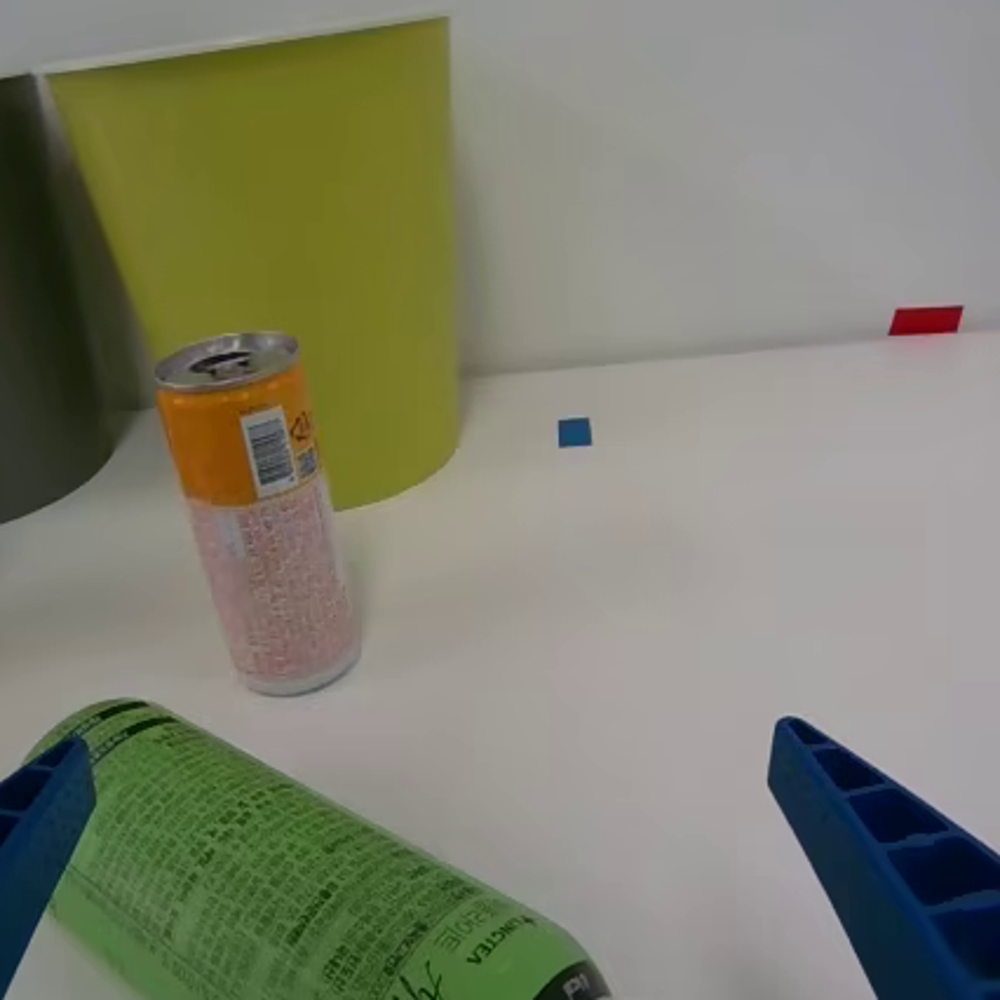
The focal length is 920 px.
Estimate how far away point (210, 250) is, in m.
0.416
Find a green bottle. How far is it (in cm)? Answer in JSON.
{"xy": [367, 970], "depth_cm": 18.8}
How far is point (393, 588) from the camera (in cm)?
42.0
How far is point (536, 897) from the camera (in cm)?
26.9
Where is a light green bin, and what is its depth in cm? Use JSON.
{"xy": [287, 240], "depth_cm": 41.5}
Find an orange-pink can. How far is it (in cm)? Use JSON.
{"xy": [268, 515], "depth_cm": 32.1}
